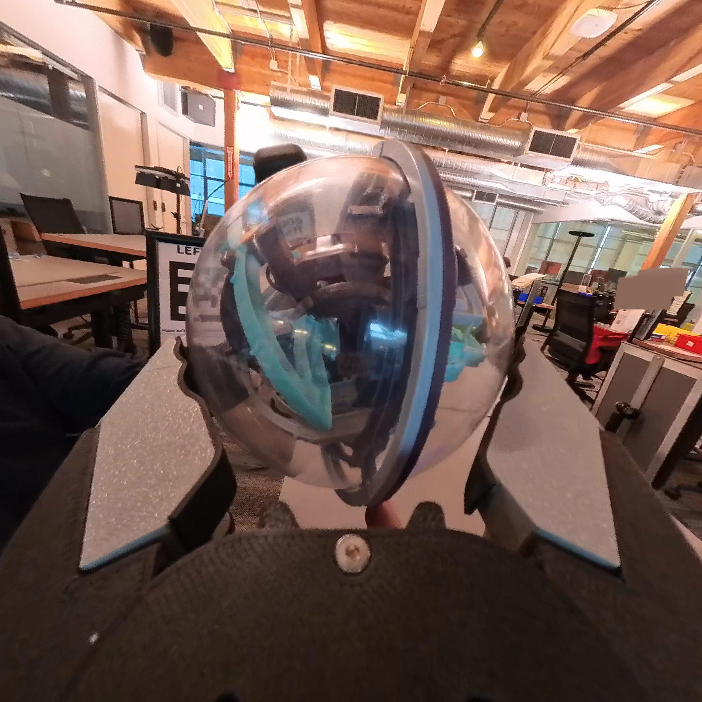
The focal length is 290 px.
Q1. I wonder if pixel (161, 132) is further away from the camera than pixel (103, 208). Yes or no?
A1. Yes

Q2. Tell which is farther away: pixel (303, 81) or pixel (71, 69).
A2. Pixel (303, 81)

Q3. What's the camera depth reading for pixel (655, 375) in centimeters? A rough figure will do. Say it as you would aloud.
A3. Seventy-four centimetres

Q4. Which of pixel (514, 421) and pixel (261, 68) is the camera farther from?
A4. Pixel (261, 68)

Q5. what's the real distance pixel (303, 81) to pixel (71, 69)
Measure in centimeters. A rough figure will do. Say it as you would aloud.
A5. Two hundred seventy-three centimetres

